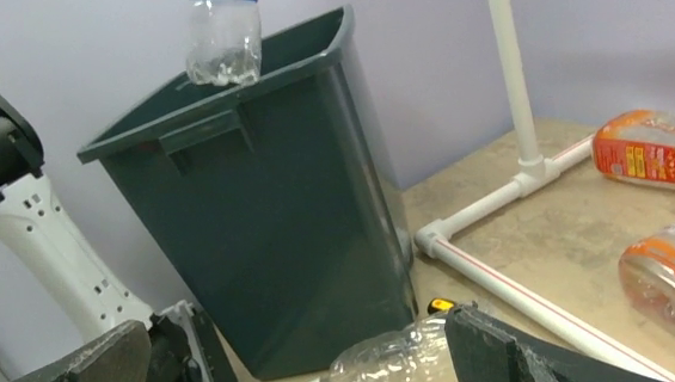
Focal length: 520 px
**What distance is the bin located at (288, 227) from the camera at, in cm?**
Approx. 48.3 centimetres

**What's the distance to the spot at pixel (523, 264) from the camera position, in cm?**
Approx. 65.0 centimetres

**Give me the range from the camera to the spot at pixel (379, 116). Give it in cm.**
Approx. 91.8 centimetres

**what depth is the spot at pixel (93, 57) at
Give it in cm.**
Approx. 71.2 centimetres

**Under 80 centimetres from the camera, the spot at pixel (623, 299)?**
Yes

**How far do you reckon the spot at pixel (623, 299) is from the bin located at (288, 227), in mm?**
Approx. 351 millimetres

